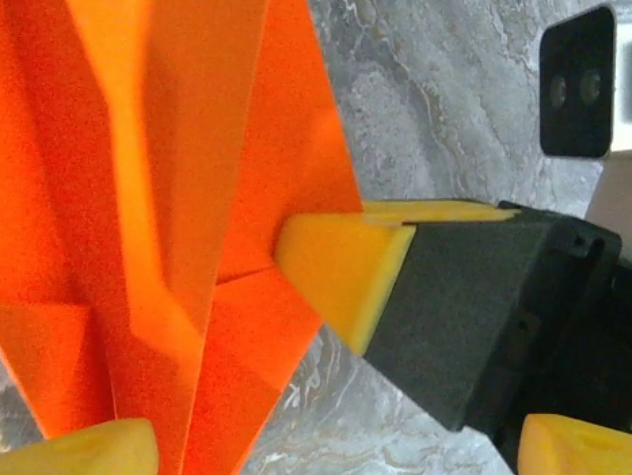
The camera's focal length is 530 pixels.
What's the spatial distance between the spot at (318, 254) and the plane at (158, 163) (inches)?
roughly 1.9 inches
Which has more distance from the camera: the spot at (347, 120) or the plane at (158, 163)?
The farther one is the spot at (347, 120).
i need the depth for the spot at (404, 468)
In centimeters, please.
About 27.5 centimeters.
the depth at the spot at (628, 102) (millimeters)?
Somewhere near 133 millimeters.
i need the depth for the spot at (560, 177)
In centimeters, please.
I'd estimate 39.9 centimeters.
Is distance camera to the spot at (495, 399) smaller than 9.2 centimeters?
no
